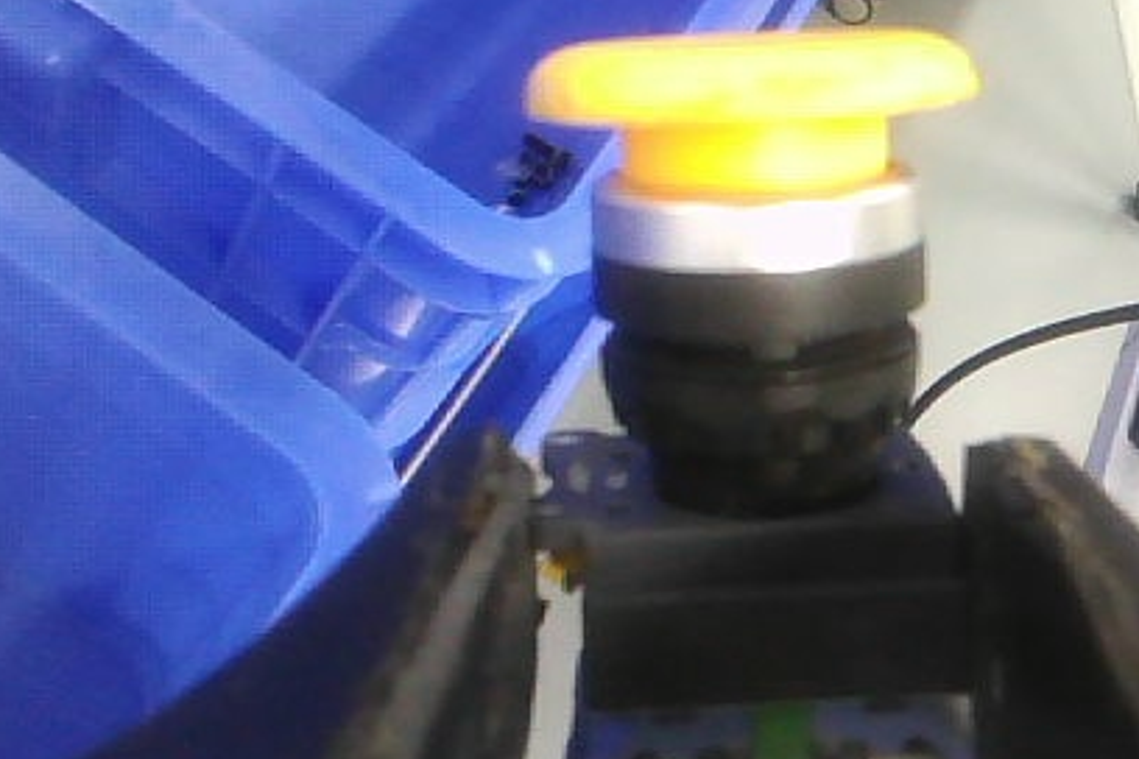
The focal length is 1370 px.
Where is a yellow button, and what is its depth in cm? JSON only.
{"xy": [727, 113], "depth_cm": 10.0}
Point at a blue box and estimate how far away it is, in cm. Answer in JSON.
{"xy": [199, 29], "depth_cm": 28.0}
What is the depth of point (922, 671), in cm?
11.0
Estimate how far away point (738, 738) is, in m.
0.11
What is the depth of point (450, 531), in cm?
9.9
